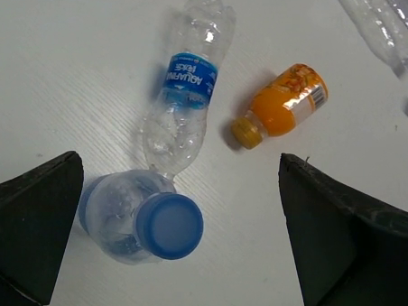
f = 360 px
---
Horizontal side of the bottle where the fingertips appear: left
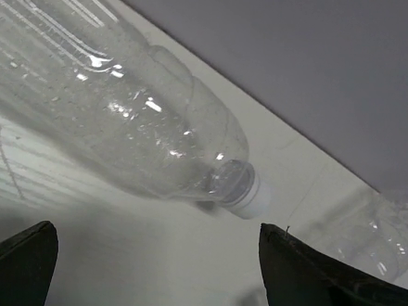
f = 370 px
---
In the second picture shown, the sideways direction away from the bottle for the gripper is right.
